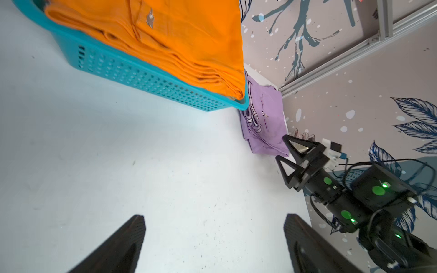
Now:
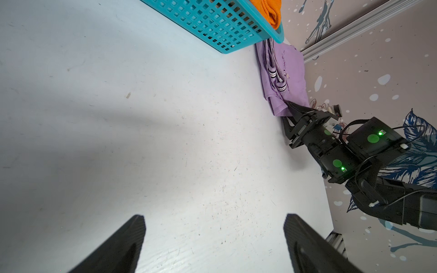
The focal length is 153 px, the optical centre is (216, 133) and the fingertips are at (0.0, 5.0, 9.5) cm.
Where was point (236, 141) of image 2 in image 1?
[217, 181]
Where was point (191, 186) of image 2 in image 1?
[178, 223]
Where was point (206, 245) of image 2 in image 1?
[189, 270]
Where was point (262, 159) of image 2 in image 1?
[241, 192]
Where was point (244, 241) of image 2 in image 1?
[222, 266]
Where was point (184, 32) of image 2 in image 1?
[175, 103]
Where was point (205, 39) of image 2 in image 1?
[190, 105]
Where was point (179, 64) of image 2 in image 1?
[171, 129]
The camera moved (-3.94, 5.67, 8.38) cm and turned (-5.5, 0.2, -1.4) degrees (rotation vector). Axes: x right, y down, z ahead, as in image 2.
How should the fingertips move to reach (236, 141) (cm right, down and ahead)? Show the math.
Match in image 1: (217, 181)
Lens distortion: small, but non-square pixels can throw off triangulation
Depth ≈ 28.0 cm
Right of the camera ≈ 3.7 cm
Down from the camera ≈ 1.3 cm
From the fingertips = (right, down, depth) - fingertips = (3.7, 1.3, 28.0) - (0.0, 5.0, 9.5) = (3.7, -3.7, 18.5) cm
Would the fingertips close on that exact spot? no
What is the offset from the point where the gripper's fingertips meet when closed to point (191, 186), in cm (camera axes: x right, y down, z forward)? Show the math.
Match in image 1: (178, 223)
Lens distortion: small, but non-square pixels can throw off triangulation
Depth ≈ 19.9 cm
Right of the camera ≈ -3.2 cm
Down from the camera ≈ 6.4 cm
From the fingertips = (right, down, depth) - fingertips = (-3.2, 6.4, 19.9) - (0.0, 5.0, 9.5) = (-3.2, 1.4, 10.4) cm
Would the fingertips close on that exact spot? no
